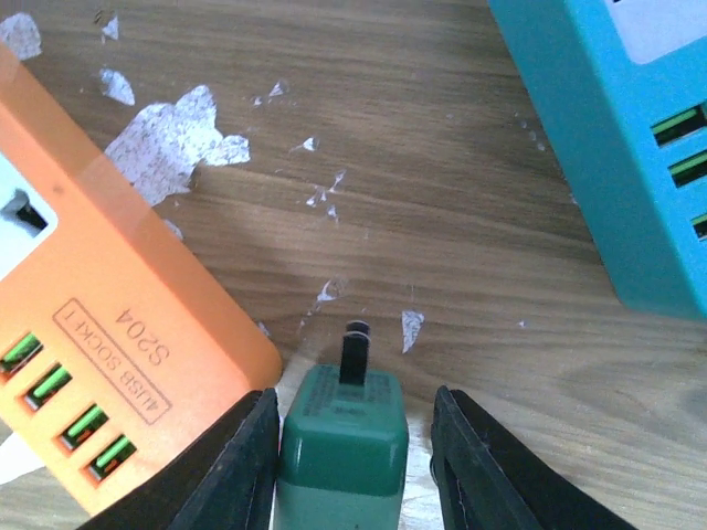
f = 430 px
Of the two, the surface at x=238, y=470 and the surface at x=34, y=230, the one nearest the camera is the surface at x=238, y=470.
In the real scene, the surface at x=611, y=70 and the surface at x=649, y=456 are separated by 0.107 m, point to point.
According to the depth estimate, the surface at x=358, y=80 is 0.122 m from the camera.
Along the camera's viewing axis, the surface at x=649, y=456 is 0.124 m out.
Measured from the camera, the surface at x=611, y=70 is 0.090 m away.
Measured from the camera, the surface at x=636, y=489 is 0.125 m away.
